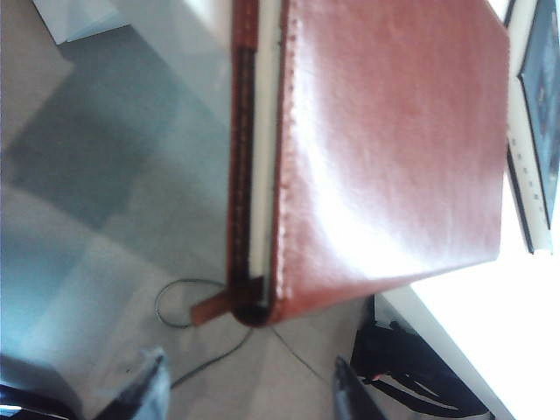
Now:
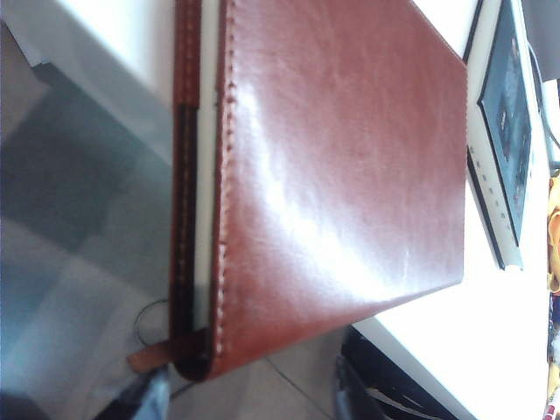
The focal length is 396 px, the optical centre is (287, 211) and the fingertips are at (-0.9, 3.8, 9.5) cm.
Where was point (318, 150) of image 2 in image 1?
[373, 102]
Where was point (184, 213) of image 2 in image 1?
[241, 159]
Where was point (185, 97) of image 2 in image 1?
[244, 39]
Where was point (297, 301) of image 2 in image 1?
[350, 256]
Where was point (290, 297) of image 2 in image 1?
[343, 252]
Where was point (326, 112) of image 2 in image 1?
[382, 63]
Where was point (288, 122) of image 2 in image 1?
[346, 69]
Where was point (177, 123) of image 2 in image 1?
[235, 66]
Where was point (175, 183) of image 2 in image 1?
[233, 129]
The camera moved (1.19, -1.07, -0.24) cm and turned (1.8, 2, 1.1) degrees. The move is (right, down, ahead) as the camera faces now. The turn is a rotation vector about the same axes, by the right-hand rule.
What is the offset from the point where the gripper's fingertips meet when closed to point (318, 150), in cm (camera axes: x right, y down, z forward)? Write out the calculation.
Same point in image 1: (373, 102)
Lens distortion: small
Corrected for the turn = (373, 102) rotated by (-1.8, -2, -1.1) degrees = (356, 114)
Disparity in x = 356 − 318 = 38 px
Pixels from centre = 356 − 287 = 69 px
Depth = (focal length × move right − pixels from centre × move ahead) ÷ disparity = (396 × 1.19 − 69 × (-0.24)) ÷ 38 = (471.24 − (-16.56)) ÷ 38 = 487.8 ÷ 38 = 12.8 cm
Right of the camera = (x − centre x) × depth ÷ focal length = (318 − 287) × 12.8 ÷ 396 = 1.0 cm
Down from the camera = (y − centre y) × depth ÷ focal length = (150 − 211) × 12.8 ÷ 396 = -2.0 cm
Offset = (right, down, depth) − fingertips = (1.0, -2.0, 12.8) − (-0.9, 3.8, 9.5) = (1.9, -5.8, 3.3) cm
Would the fingertips close on that exact spot? no
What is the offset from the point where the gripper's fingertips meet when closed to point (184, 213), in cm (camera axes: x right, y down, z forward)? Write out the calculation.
Same point in image 1: (241, 159)
Lens distortion: small
Corrected for the turn = (241, 159) rotated by (-1.8, -2, -1.1) degrees = (226, 172)
Disparity in x = 226 − 184 = 42 px
Pixels from centre = 226 − 287 = -61 px
Depth = (focal length × move right − pixels from centre × move ahead) ÷ disparity = (396 × 1.19 − (-61) × (-0.24)) ÷ 42 = (471.24 − 14.64) ÷ 42 = 456.6 ÷ 42 = 10.9 cm
Right of the camera = (x − centre x) × depth ÷ focal length = (184 − 287) × 10.9 ÷ 396 = -2.8 cm
Down from the camera = (y − centre y) × depth ÷ focal length = (213 − 211) × 10.9 ÷ 396 = 0.1 cm
Offset = (right, down, depth) − fingertips = (-2.8, 0.1, 10.9) − (-0.9, 3.8, 9.5) = (-1.9, -3.7, 1.4) cm
Would the fingertips close on that exact spot? no
